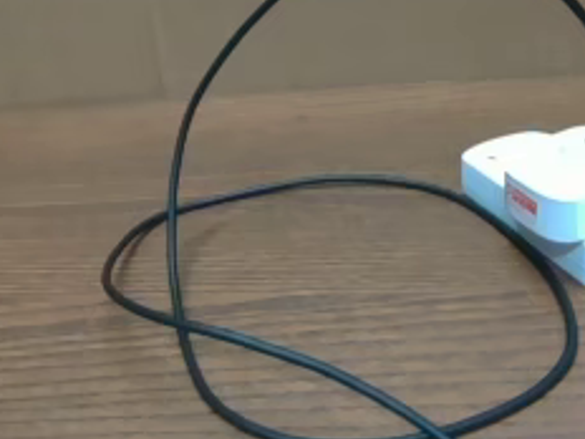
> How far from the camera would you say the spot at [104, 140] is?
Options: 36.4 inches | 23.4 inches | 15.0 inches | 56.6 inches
23.4 inches
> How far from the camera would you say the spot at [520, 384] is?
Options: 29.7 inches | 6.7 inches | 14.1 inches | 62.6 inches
14.1 inches
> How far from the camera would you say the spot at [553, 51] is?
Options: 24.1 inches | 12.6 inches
24.1 inches
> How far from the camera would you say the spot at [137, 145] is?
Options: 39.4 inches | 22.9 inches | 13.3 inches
22.9 inches
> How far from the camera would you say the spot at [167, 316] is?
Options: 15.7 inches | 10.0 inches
15.7 inches
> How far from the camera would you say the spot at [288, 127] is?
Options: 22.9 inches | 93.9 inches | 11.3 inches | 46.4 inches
22.9 inches
